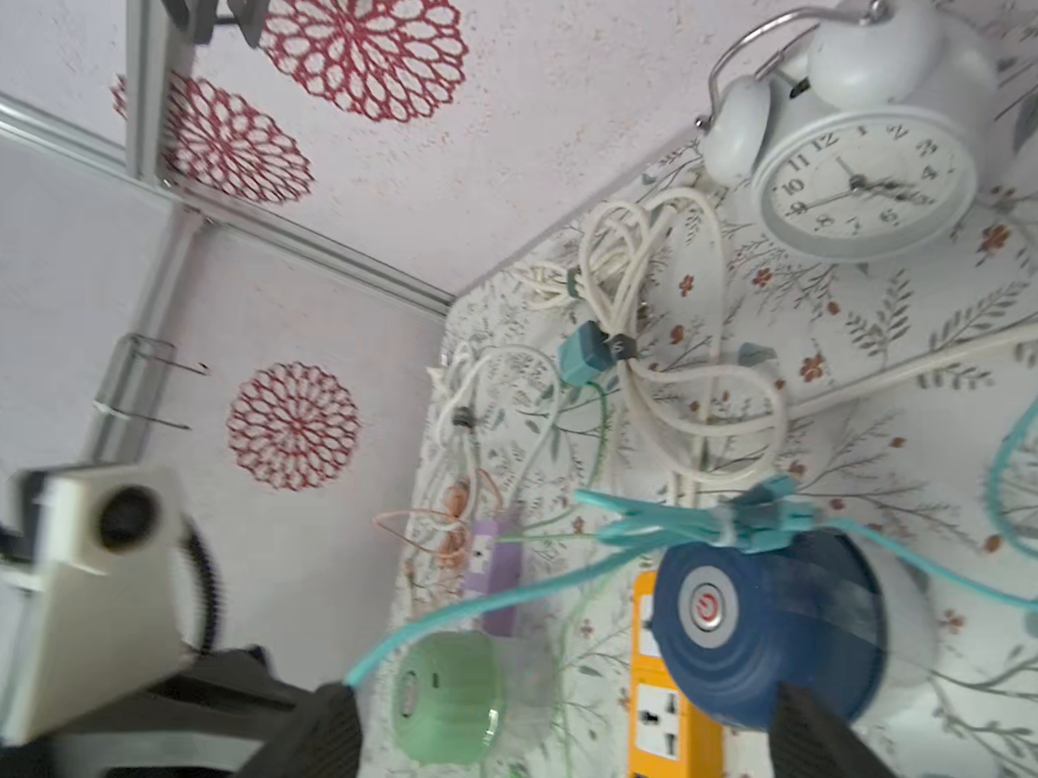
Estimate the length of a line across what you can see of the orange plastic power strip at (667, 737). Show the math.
True size ~ 5.5 cm
Edge pixels: (629, 737), (721, 737)
Apparent size = 721 - 629 = 92 px
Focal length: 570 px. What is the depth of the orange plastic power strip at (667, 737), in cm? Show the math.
Distance from the camera = focal length * true size / apparent size = 570 * 5.5 / 92 = 34.1 cm
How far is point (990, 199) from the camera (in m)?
0.294
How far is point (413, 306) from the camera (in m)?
0.937
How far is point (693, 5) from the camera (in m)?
0.451
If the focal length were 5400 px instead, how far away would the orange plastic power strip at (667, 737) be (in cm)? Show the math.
Distance from the camera = focal length * true size / apparent size = 5400 * 5.5 / 92 = 322.8 cm
